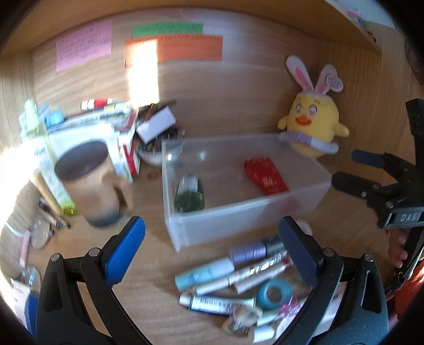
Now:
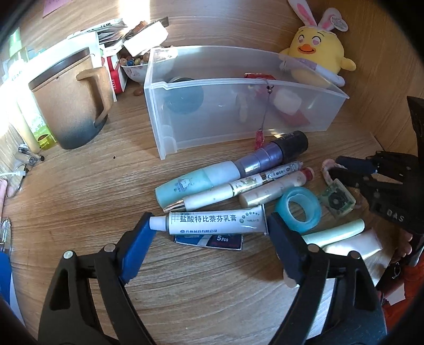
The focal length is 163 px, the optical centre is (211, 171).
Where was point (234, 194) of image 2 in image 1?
[229, 284]
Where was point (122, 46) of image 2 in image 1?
[135, 132]
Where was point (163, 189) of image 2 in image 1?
[180, 279]
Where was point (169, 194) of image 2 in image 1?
[185, 283]
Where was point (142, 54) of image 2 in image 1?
[154, 138]
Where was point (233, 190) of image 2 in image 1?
[229, 281]
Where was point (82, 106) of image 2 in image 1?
[108, 200]
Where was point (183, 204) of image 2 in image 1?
[195, 291]
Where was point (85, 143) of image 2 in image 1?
[109, 224]
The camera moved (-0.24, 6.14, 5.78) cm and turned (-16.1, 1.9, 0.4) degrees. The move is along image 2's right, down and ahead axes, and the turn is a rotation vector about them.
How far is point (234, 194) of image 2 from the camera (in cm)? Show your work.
Match in image 1: (229, 284)
Lens distortion: too large to triangulate
Depth ≈ 12.4 cm
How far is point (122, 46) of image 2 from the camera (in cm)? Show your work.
Match in image 1: (135, 132)
Lens distortion: too large to triangulate
Depth ≈ 18.6 cm
